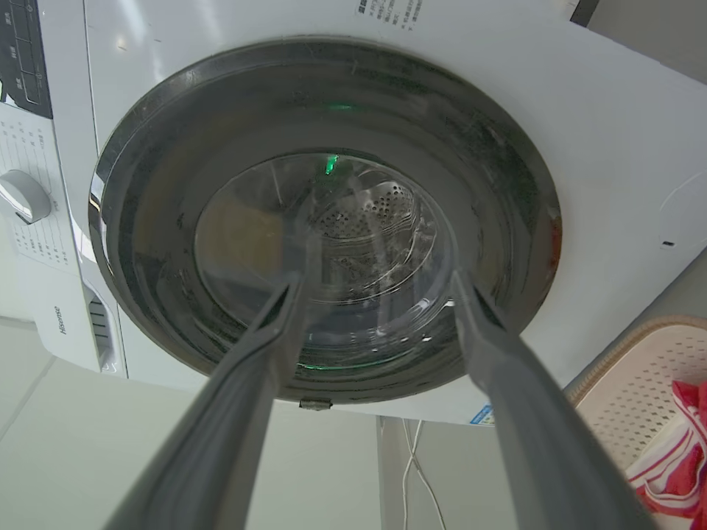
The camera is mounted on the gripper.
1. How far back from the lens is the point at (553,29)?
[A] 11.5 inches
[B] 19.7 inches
A
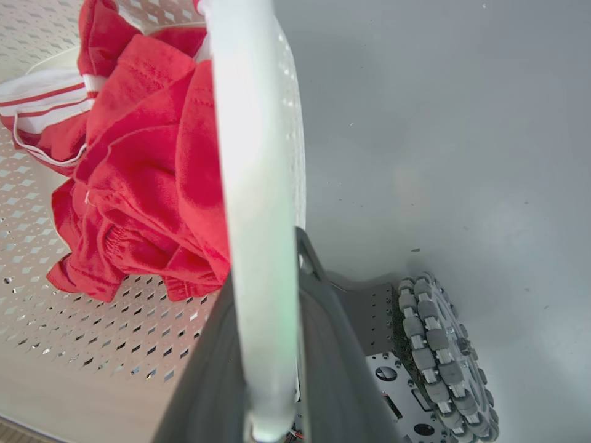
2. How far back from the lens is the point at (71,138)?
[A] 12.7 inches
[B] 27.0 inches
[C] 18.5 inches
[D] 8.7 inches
D
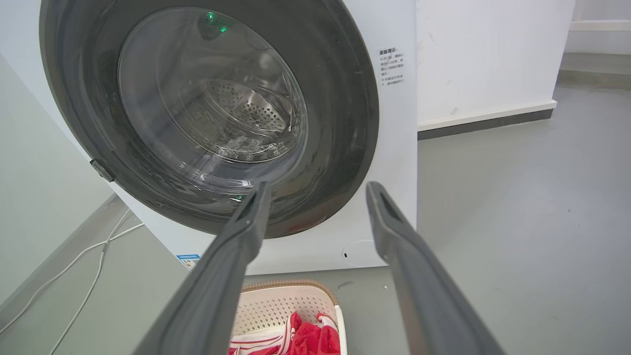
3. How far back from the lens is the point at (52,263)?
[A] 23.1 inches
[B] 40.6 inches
B
